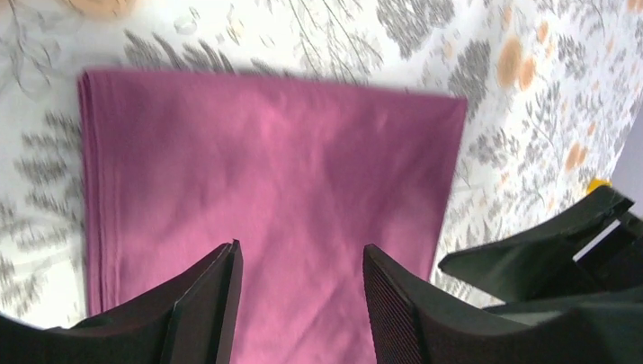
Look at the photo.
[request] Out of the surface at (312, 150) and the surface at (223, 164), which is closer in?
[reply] surface at (223, 164)
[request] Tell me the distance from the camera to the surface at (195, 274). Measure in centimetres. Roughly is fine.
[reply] 10
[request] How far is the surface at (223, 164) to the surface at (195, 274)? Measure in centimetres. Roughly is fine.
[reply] 9
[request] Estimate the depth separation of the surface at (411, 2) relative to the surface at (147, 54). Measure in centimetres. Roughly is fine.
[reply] 9
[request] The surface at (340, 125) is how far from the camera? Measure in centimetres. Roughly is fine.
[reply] 23
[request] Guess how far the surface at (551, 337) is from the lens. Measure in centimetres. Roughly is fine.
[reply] 4
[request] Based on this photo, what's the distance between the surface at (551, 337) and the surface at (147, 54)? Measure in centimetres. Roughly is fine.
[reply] 16
